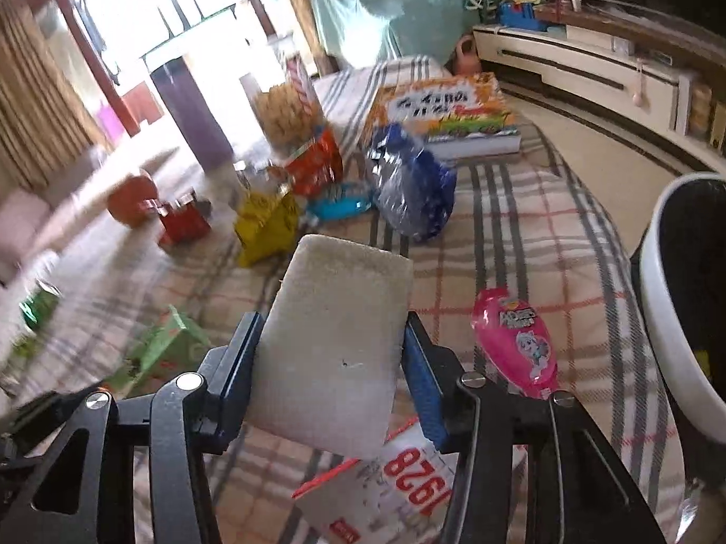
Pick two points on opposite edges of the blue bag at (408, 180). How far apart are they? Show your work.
True size ≈ 5.1 cm
Opposite edges: (380, 213), (432, 153)
Size in pixels = √((432 - 380)² + (213 - 153)²) = 79 px
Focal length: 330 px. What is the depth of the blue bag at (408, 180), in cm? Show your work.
Depth = focal length × true size / size in pixels = 330 × 5.1 / 79 = 21.3 cm
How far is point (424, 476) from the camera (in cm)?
11.9
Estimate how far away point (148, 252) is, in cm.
36.7
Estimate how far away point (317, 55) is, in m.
2.201
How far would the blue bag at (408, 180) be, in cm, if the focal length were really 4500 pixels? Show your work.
Depth = focal length × true size / size in pixels = 4500 × 5.1 / 79 = 290.5 cm
